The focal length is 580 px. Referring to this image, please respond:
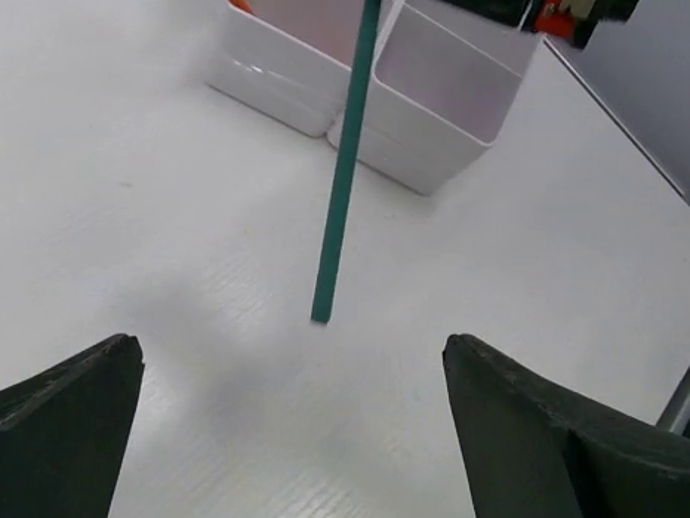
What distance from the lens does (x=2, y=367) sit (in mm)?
267

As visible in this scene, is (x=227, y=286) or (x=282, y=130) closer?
(x=227, y=286)

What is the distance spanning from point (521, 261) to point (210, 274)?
0.778ft

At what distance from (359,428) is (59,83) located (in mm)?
272

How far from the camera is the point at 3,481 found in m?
0.081

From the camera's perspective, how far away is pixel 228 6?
1.087 ft

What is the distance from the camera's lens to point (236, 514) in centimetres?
28.4

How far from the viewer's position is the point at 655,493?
6.0 centimetres

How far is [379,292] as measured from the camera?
37.7 cm

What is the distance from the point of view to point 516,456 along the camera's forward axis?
0.100 meters

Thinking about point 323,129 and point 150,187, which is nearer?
point 150,187

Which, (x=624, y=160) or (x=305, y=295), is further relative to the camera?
(x=624, y=160)

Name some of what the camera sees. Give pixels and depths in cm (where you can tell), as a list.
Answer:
- white bench [15,185]: 30.6 cm
- white plastic box [428,141]: 37.9 cm
- thin teal-green plastic utensil [347,157]

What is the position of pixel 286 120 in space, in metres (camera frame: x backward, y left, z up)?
(-0.398, 0.040, 0.094)

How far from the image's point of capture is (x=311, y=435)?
12.51 inches

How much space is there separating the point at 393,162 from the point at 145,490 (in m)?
0.258

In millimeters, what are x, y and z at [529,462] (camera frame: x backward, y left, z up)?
(-95, -30, -33)

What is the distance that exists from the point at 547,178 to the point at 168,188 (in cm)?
31.4
